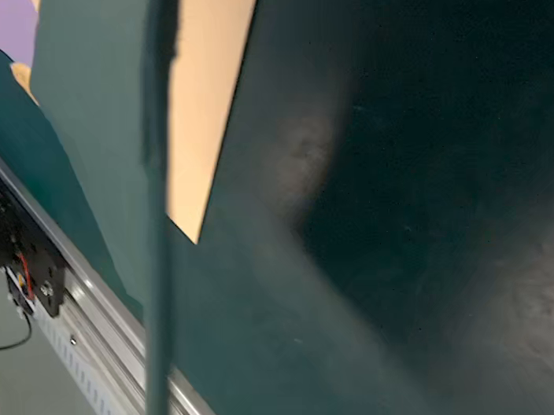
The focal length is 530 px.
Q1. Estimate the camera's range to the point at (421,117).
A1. It's 211 millimeters away.

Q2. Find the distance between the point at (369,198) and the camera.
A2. I'd say 235 millimeters.

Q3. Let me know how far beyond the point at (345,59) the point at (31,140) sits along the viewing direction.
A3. The point at (31,140) is 214 millimeters farther back.

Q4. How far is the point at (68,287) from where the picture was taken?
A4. About 461 millimeters.

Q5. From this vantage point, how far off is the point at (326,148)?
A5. It's roughly 240 millimeters from the lens.

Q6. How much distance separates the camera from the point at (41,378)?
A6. The camera is 567 millimeters from the point at (41,378).

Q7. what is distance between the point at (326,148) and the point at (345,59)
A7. The distance is about 36 millimeters.

